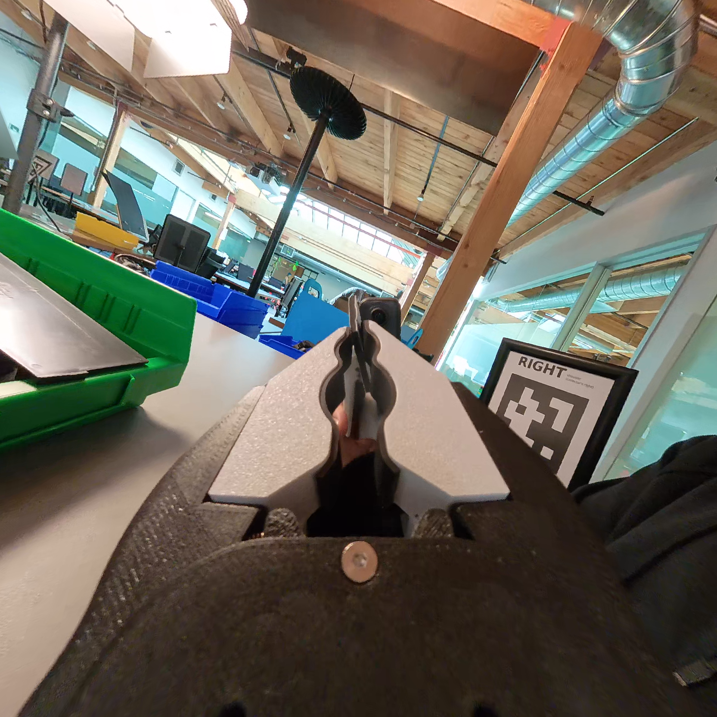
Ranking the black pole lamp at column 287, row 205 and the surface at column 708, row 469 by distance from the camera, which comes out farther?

the black pole lamp at column 287, row 205

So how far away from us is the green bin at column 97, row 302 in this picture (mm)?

about 256 mm

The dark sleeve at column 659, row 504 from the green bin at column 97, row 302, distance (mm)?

about 590 mm

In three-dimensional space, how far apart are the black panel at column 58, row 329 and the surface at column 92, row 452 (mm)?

about 81 mm

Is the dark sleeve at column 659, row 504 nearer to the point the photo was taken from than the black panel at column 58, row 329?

no

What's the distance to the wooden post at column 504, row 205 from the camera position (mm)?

about 1660 mm

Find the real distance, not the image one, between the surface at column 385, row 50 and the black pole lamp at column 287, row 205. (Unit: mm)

about 1325 mm

